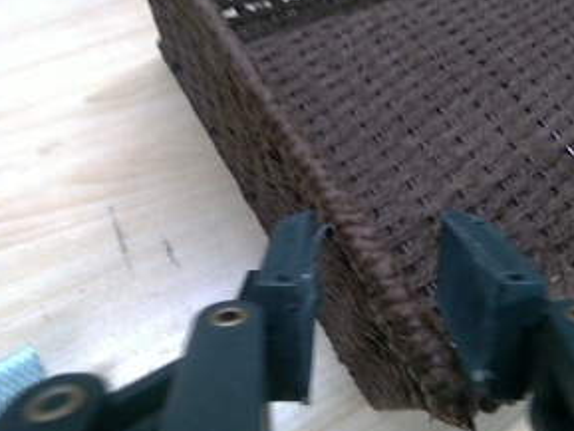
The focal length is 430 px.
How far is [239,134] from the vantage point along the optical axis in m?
0.196

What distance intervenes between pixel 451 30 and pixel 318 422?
265 mm

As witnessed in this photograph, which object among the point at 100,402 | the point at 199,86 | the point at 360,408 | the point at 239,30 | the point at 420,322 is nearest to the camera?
the point at 100,402

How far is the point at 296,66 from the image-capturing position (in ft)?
0.913

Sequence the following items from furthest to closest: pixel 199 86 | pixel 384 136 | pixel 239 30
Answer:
1. pixel 239 30
2. pixel 384 136
3. pixel 199 86

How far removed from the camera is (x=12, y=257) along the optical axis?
232 mm

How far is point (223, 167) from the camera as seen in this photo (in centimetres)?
25.4

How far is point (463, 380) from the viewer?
0.084 metres

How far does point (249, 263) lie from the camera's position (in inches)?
8.94

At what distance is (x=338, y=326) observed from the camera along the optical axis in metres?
0.179

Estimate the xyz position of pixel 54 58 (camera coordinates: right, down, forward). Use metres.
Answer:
(-0.148, -0.101, 0.295)

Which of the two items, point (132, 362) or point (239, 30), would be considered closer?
point (132, 362)

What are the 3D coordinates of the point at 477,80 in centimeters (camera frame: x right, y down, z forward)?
(12.5, -8.8, 27.1)

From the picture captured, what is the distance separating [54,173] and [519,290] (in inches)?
9.94

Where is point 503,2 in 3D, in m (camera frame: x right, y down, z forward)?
(0.161, -0.158, 0.306)

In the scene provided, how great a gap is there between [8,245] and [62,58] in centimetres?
13.1

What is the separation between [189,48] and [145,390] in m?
0.185

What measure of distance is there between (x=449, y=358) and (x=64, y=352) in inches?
7.34

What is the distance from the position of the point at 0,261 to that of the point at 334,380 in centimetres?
17.6

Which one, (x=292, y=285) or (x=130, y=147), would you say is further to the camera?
(x=130, y=147)

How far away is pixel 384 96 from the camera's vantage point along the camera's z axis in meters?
0.265

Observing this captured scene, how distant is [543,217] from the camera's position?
22.2 cm

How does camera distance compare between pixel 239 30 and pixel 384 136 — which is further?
pixel 239 30
